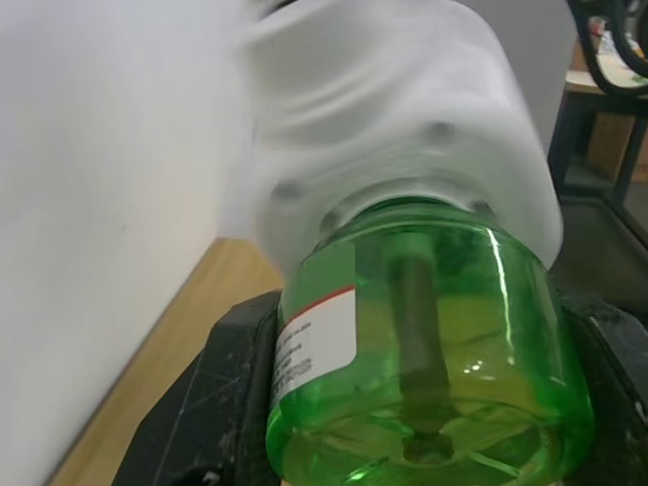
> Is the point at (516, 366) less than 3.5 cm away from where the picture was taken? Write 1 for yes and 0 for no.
0
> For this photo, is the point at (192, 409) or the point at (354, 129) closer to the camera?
The point at (192, 409)
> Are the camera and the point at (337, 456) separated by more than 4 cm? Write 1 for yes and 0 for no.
1
